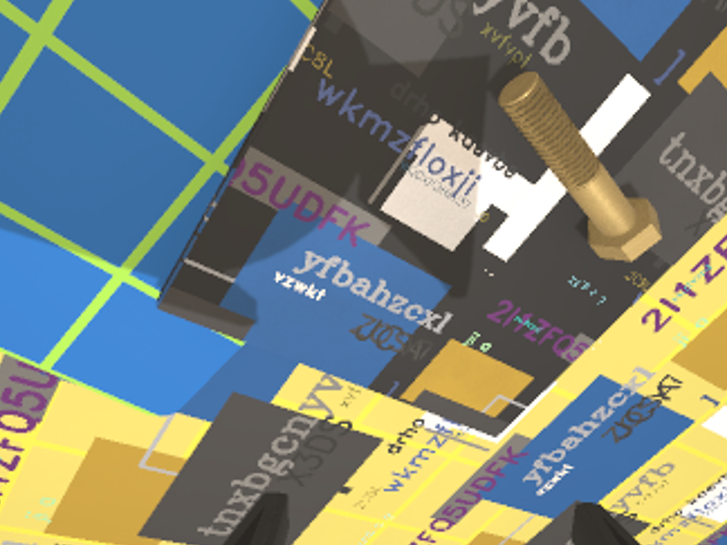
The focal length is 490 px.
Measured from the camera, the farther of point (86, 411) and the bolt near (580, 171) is point (86, 411).
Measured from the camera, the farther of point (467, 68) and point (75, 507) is point (75, 507).
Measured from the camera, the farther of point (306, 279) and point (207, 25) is point (306, 279).
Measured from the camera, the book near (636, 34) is 13.0 cm away.
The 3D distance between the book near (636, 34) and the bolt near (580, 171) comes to 4.0 cm.
